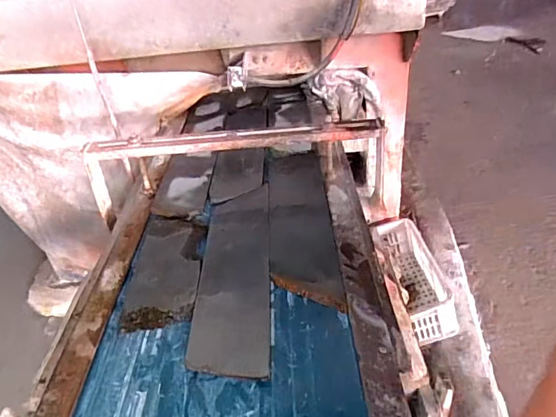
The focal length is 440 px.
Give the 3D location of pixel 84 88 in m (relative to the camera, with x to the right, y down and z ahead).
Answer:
(-0.465, -0.289, 1.058)

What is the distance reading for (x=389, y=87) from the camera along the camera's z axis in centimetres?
115.5

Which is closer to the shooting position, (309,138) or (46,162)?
(309,138)

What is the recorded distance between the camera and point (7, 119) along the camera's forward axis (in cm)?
108.1

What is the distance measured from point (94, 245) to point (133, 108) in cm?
54.9

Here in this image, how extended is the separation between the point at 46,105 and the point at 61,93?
0.05m

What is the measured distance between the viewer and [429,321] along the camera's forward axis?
114.9 centimetres

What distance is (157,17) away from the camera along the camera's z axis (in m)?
0.95

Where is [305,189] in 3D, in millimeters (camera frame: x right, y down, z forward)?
(56, -39, 880)

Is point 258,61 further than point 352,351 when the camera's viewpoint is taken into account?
Yes

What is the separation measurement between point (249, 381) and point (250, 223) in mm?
319

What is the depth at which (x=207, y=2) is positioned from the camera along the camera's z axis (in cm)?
93.3

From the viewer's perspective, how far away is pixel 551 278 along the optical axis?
139.9 centimetres

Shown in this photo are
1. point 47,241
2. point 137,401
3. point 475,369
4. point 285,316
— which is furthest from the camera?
point 47,241

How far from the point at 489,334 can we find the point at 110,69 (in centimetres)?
126.5

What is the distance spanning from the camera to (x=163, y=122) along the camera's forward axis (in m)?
1.15

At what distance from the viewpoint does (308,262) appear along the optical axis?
709mm

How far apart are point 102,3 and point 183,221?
1.675 ft

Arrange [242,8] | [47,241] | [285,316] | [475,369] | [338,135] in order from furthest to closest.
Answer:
[47,241] > [475,369] > [242,8] > [338,135] > [285,316]

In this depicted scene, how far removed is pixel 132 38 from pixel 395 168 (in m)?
0.81

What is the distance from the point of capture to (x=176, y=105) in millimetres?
1141

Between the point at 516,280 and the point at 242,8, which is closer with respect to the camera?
the point at 242,8

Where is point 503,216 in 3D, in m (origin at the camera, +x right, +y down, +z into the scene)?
(0.875, 0.031, 1.704)
